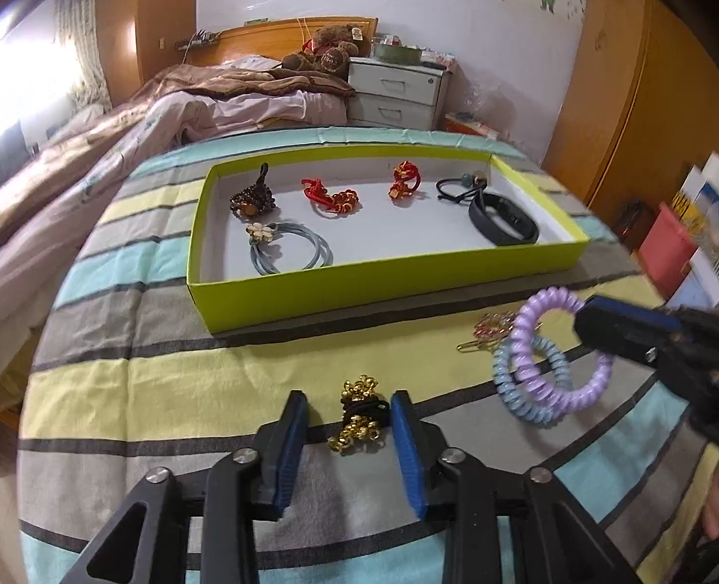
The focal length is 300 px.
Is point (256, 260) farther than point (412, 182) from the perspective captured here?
No

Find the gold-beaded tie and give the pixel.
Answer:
[359, 414]

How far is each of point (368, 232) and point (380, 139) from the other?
215 millimetres

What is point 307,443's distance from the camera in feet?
0.359

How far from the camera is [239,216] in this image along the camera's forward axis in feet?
0.687

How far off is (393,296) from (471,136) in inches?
15.20

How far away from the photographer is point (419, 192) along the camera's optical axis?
0.826 ft

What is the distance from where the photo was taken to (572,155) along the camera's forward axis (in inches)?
35.83

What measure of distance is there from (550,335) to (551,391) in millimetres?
85

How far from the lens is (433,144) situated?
360 mm

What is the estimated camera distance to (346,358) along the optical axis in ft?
0.456

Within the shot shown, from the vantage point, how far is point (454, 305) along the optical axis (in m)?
0.169

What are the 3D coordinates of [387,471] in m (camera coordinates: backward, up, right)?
(-0.104, -0.072, 0.012)

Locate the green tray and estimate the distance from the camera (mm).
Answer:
(354, 298), 153 mm

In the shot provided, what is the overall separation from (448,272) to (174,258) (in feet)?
0.572

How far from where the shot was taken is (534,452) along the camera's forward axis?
0.363ft

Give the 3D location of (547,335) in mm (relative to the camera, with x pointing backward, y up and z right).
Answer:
(-162, -25, 120)

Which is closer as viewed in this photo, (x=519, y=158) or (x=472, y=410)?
(x=472, y=410)

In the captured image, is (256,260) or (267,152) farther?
(267,152)
